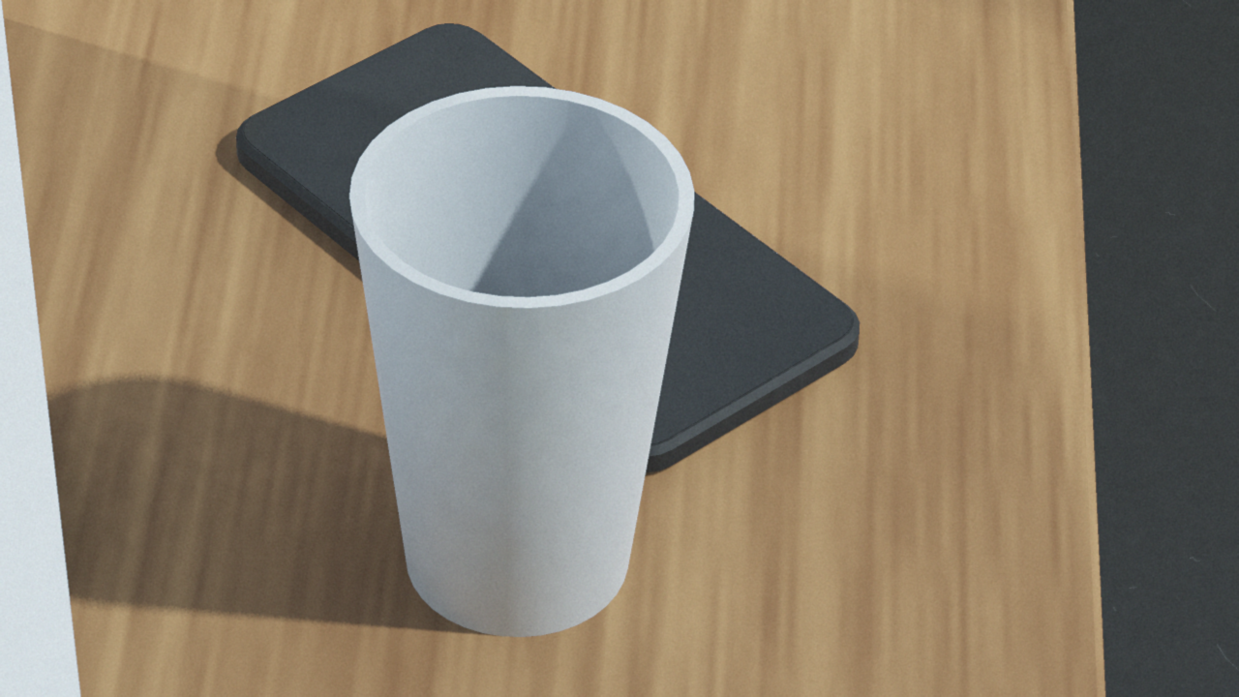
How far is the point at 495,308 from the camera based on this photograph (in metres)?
0.792

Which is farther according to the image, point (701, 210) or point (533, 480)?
point (701, 210)

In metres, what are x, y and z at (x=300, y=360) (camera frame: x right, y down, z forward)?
(-0.073, 0.003, 0.931)

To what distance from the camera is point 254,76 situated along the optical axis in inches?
39.65

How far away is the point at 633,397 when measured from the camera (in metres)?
0.827

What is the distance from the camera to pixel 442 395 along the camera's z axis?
81.6 centimetres

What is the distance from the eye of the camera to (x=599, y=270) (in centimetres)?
86.0

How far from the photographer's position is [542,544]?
0.846m

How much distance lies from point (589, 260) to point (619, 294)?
0.063 metres

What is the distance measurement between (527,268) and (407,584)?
0.073 metres

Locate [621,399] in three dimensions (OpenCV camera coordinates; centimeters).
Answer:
(0.0, 1.0, 82.3)

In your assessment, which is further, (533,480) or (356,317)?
(356,317)

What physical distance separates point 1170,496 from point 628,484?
1102 millimetres

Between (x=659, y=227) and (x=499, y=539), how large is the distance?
0.073 metres

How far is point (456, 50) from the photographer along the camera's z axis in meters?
1.004

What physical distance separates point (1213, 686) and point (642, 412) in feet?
3.403

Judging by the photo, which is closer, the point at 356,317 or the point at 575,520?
the point at 575,520

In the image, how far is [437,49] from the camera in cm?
100.4

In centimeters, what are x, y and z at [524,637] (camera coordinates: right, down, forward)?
(-2.0, 6.1, 86.8)

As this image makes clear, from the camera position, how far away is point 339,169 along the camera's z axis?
0.969 meters

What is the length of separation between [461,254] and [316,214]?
4.28 inches
